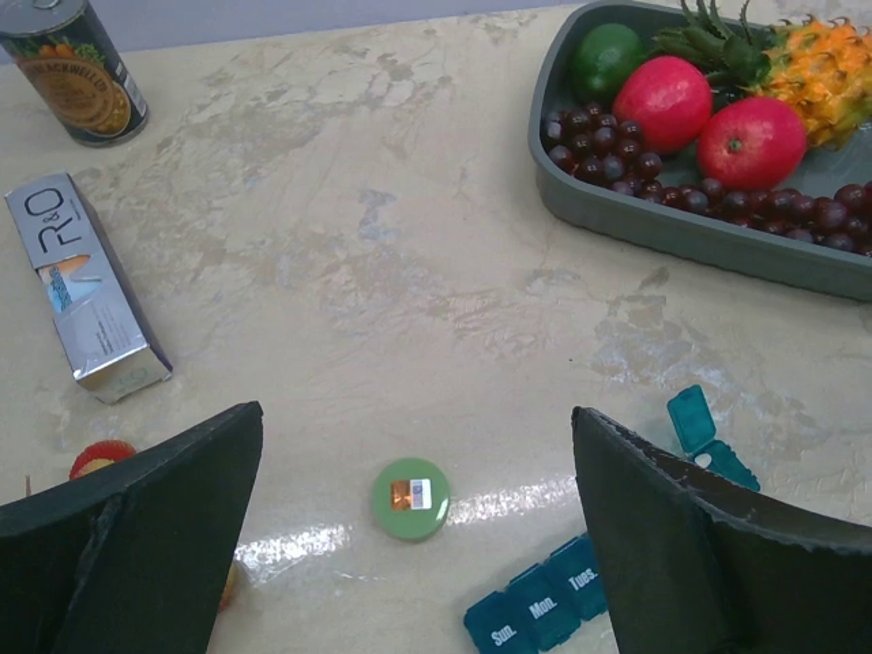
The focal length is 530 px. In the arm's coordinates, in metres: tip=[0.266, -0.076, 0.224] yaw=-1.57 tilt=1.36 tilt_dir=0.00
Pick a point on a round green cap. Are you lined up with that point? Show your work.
Round green cap: pixel (410, 499)
Going straight down, the gripper lands at: (428, 532)
Error right in the image ≈ -0.011 m
Error up in the image ≈ 0.019 m
Image right, in the arm's axes = (cos(yaw), sin(yaw)) = (cos(-1.57), sin(-1.57)) = (0.001, -1.000)
Image up, in the arm's axes = (-sin(yaw), cos(yaw)) = (1.000, 0.001)
Move = error right × image right + error up × image up = -0.011 × (0.001, -1.000) + 0.019 × (1.000, 0.001) = (0.019, 0.011) m
Target = tip + move = (0.266, -0.076) + (0.019, 0.011) = (0.285, -0.065) m
Length of the move = √(0.019² + 0.011²) = 0.022 m
Lined up (within 0.02 m)? 0.022 ≥ 0.02, so no
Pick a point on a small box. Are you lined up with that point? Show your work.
Small box: pixel (82, 286)
Going straight down, the gripper lands at: (428, 532)
Error right in the image ≈ -0.241 m
Error up in the image ≈ 0.155 m
Image right, in the arm's axes = (cos(yaw), sin(yaw)) = (cos(-1.57), sin(-1.57)) = (0.001, -1.000)
Image up, in the arm's axes = (-sin(yaw), cos(yaw)) = (1.000, 0.001)
Move = error right × image right + error up × image up = -0.241 × (0.001, -1.000) + 0.155 × (1.000, 0.001) = (0.155, 0.241) m
Target = tip + move = (0.266, -0.076) + (0.155, 0.241) = (0.421, 0.165) m
Length of the move = √(0.155² + 0.241²) = 0.287 m
Lined up (within 0.02 m)? 0.287 ≥ 0.02, so no
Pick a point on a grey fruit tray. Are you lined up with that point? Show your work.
Grey fruit tray: pixel (681, 239)
Going straight down, the gripper lands at: (428, 532)
Error right in the image ≈ 0.192 m
Error up in the image ≈ 0.208 m
Image right, in the arm's axes = (cos(yaw), sin(yaw)) = (cos(-1.57), sin(-1.57)) = (0.001, -1.000)
Image up, in the arm's axes = (-sin(yaw), cos(yaw)) = (1.000, 0.001)
Move = error right × image right + error up × image up = 0.192 × (0.001, -1.000) + 0.208 × (1.000, 0.001) = (0.208, -0.192) m
Target = tip + move = (0.266, -0.076) + (0.208, -0.192) = (0.474, -0.268) m
Length of the move = √(0.208² + (-0.192)²) = 0.283 m
Lined up (within 0.02 m)? 0.283 ≥ 0.02, so no
